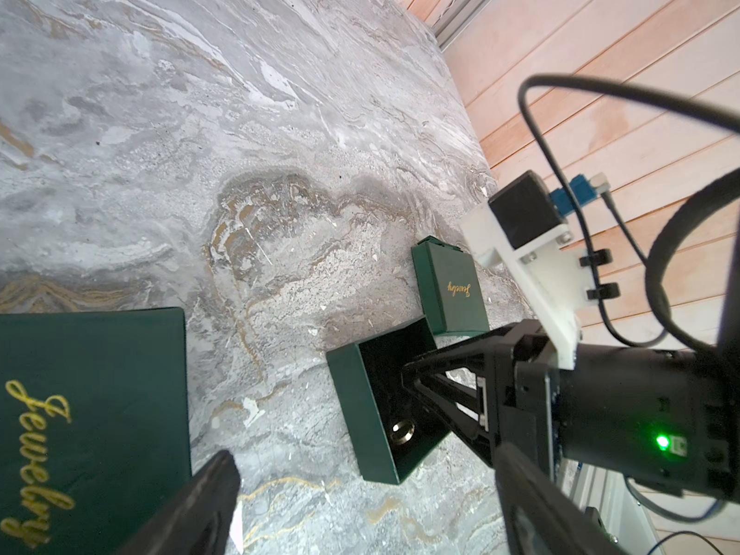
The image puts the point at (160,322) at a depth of 12 centimeters.
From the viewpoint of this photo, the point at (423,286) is 30 centimeters away.
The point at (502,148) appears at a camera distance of 59 centimeters.
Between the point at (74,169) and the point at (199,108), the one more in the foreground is the point at (74,169).
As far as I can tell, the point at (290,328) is 20 centimeters from the camera.
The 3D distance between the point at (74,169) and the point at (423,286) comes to 25 centimeters.
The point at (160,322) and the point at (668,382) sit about 21 centimeters from each other.
